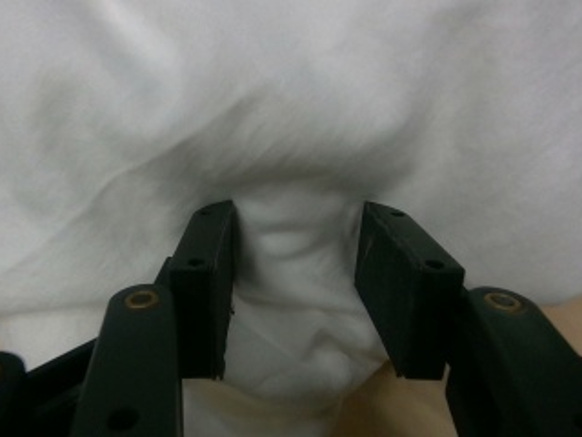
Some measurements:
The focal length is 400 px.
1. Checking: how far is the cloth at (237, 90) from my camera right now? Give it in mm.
95
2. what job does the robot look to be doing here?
handling cloth, maybe grasping or folding it
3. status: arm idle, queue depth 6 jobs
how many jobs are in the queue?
6 jobs
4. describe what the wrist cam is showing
Two dark gripper fingers are open over wrinkled white fabric, with a tan surface showing at the lower right.
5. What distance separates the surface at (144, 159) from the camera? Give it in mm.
100
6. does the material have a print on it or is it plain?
plain, no print, just wrinkles
